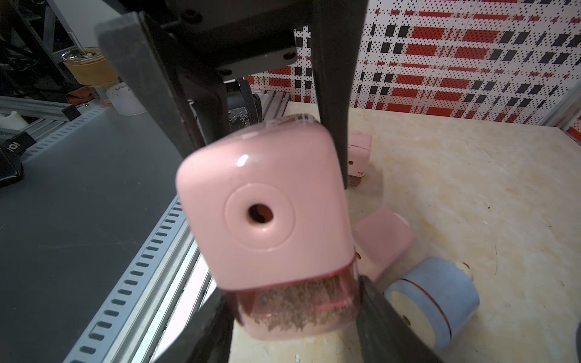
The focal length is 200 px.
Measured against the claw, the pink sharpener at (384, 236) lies right.
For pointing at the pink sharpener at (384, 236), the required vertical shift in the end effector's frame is down.
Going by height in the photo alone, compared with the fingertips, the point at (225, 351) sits lower.
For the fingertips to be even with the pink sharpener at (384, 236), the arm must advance 11.8 centimetres.
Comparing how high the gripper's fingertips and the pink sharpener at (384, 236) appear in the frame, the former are lower.
